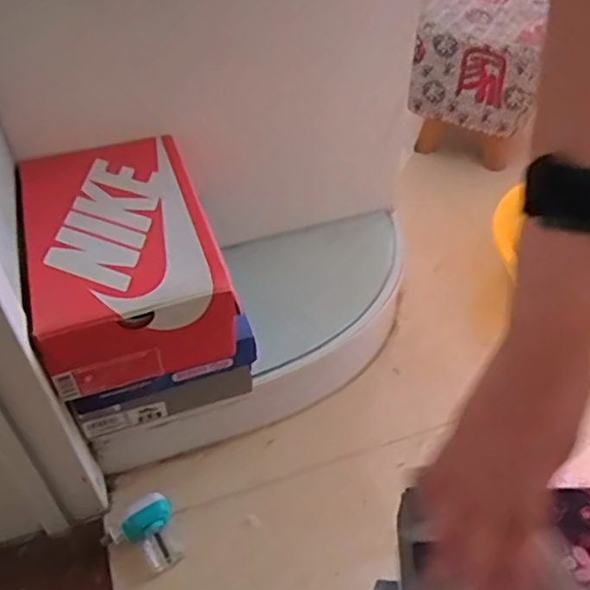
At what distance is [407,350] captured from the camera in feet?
3.381

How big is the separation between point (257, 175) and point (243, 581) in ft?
1.920

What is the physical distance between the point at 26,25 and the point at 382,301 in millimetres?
632

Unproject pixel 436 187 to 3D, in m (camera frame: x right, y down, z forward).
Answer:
(0.317, -0.242, 1.420)

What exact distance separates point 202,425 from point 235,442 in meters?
0.062

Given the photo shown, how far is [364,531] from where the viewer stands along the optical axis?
0.819 m

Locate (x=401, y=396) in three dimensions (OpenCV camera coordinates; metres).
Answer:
(0.165, 0.157, 0.974)

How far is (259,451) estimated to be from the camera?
92.2cm

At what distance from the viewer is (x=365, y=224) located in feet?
3.675

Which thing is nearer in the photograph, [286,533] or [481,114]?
[286,533]

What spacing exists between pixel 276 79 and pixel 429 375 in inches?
19.66

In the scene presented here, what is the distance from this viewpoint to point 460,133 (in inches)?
55.62

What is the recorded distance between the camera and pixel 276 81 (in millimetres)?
881

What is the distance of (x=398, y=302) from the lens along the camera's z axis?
1.098 m

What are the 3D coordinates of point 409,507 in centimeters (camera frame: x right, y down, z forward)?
(7.1, 13.2, 39.0)

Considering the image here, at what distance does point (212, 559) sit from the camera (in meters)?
0.806

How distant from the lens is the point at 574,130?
34.4 cm

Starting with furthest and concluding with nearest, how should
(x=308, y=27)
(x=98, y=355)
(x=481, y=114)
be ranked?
(x=481, y=114) → (x=308, y=27) → (x=98, y=355)

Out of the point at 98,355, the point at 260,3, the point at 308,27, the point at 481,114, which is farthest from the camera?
the point at 481,114

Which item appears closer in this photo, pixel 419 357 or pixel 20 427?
pixel 20 427

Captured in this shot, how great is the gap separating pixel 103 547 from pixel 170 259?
0.405 m

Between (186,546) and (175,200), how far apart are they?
444mm

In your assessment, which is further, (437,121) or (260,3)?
(437,121)
